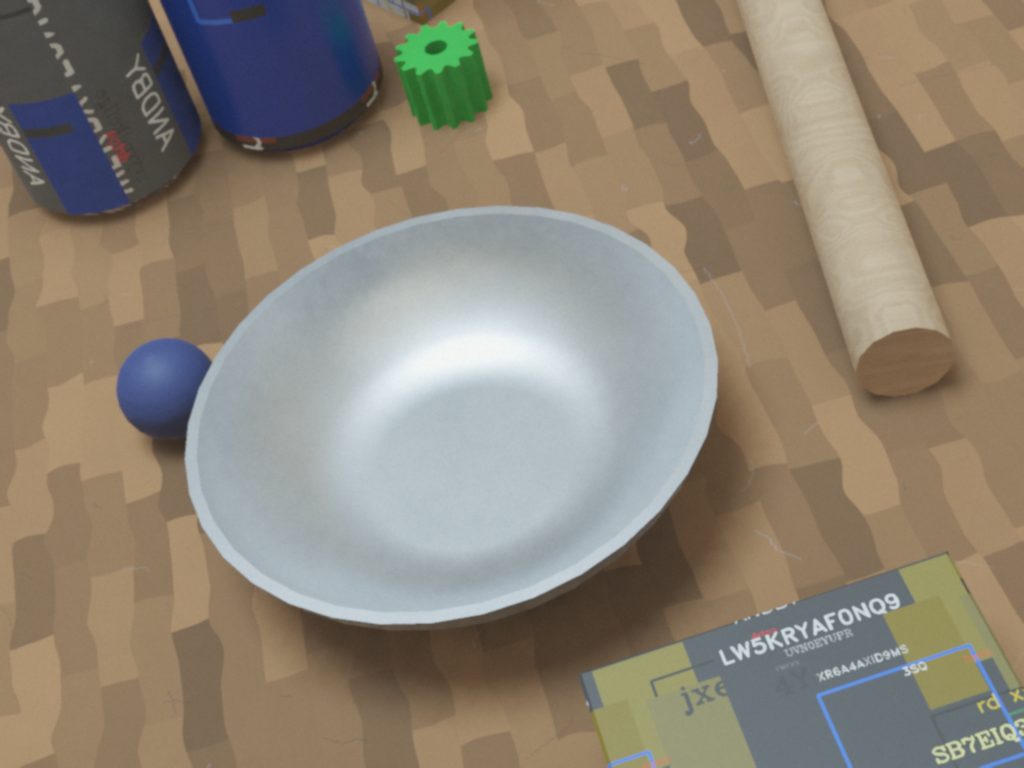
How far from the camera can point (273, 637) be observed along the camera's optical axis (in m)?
0.399

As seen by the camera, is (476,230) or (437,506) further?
(476,230)

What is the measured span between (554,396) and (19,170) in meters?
0.205

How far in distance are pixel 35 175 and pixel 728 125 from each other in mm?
220

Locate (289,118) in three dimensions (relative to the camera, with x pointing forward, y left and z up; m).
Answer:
(0.511, 0.071, 0.085)

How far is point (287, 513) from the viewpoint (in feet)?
1.343

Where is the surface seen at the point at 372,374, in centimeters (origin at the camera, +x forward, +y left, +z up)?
(44.1, 3.8, 0.3)

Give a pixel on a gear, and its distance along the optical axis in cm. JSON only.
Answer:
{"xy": [443, 75], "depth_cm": 50.3}

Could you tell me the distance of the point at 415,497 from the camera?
0.414 metres

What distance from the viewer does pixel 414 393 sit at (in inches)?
17.26

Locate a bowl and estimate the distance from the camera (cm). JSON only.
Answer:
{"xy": [452, 418], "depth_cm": 43.0}

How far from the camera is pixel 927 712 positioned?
1.035 ft

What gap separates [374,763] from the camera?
369 millimetres

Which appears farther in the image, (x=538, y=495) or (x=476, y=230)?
(x=476, y=230)

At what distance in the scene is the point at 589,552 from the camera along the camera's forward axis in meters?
0.382

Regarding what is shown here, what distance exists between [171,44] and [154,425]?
8.01 inches

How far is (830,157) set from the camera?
0.436 meters

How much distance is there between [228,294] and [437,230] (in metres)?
0.082

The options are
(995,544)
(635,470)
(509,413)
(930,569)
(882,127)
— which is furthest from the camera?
(882,127)
